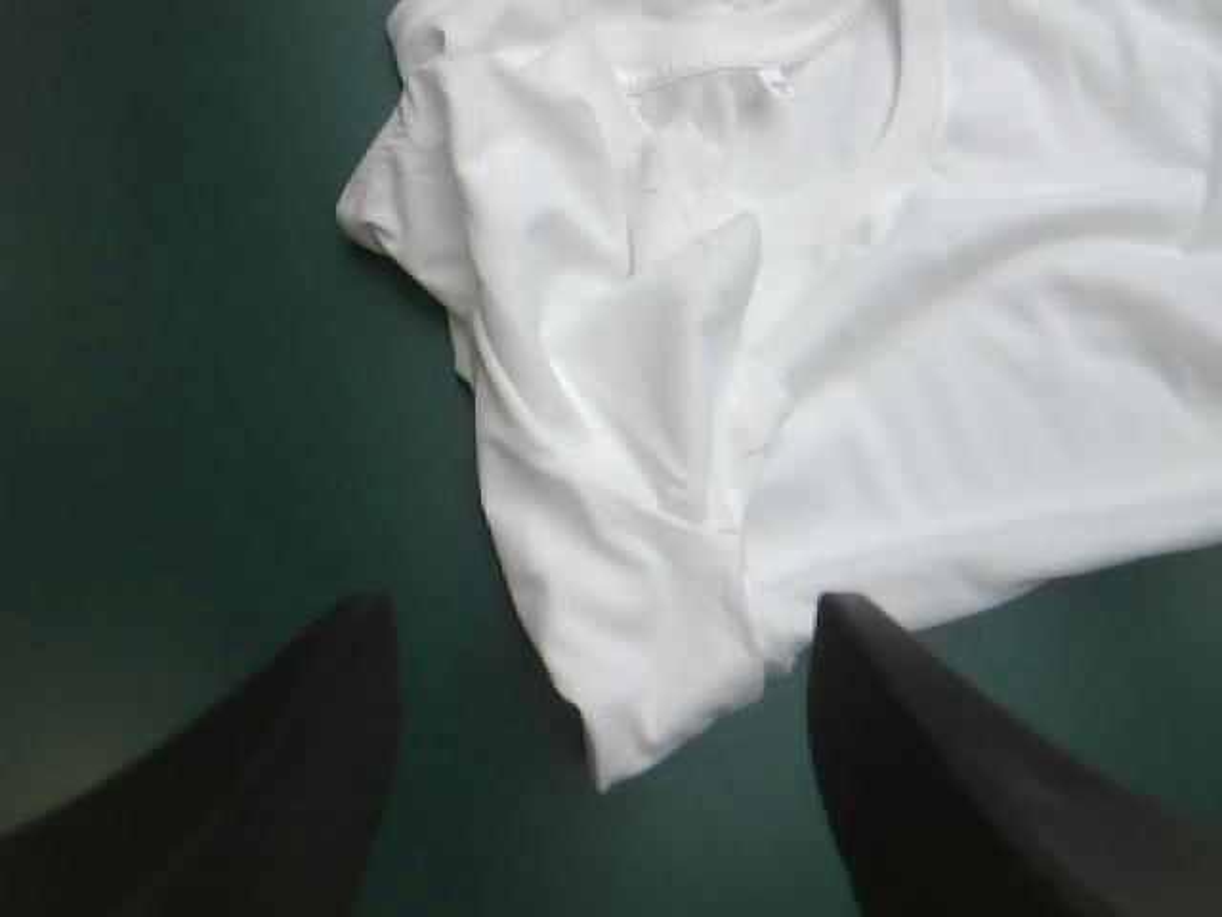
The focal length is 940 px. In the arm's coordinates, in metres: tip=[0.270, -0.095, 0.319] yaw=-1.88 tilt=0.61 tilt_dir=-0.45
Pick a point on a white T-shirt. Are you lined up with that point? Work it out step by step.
White T-shirt: pixel (829, 291)
Going straight down, the gripper lands at: (553, 651)
Gap right in the picture ~ 0.116 m
Gap up in the picture ~ 0.140 m
Picture right, in the arm's axes = (cos(yaw), sin(yaw)) = (cos(-1.88), sin(-1.88)) = (-0.304, -0.953)
Picture up, in the arm's axes = (-sin(yaw), cos(yaw)) = (0.953, -0.304)
Move = gap right * picture right + gap up * picture up = 0.116 * (-0.304, -0.953) + 0.140 * (0.953, -0.304) = (0.098, -0.153) m
New position = tip + move = (0.270, -0.095) + (0.098, -0.153) = (0.368, -0.248) m
Length of the move = sqrt(0.098**2 + (-0.153)**2) = 0.182 m
Lined up (within 0.02 m)? 0.182 >= 0.02, so no
